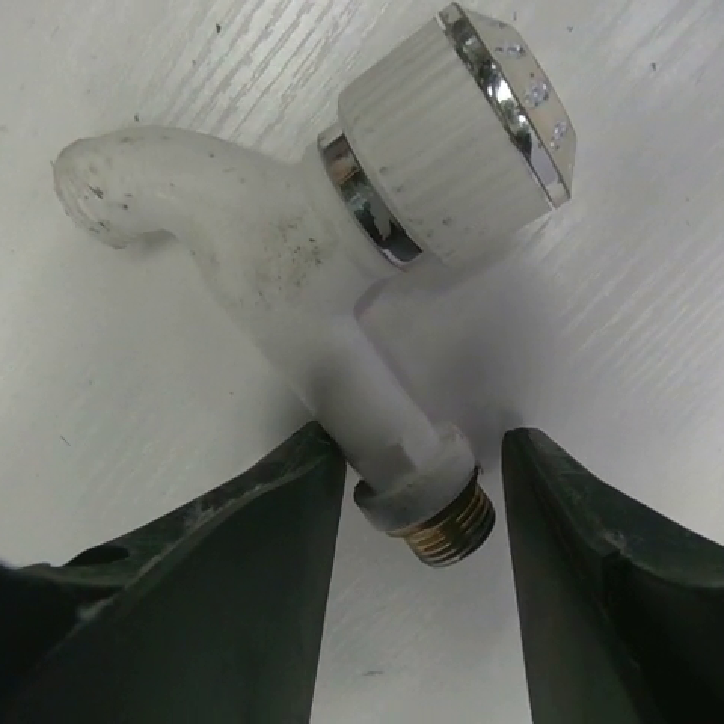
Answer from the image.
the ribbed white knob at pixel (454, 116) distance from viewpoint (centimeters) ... 10.0
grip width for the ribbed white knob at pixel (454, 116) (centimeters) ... 3.3
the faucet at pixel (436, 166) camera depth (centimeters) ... 10.3
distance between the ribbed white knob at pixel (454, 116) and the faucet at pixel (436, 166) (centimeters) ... 0.8
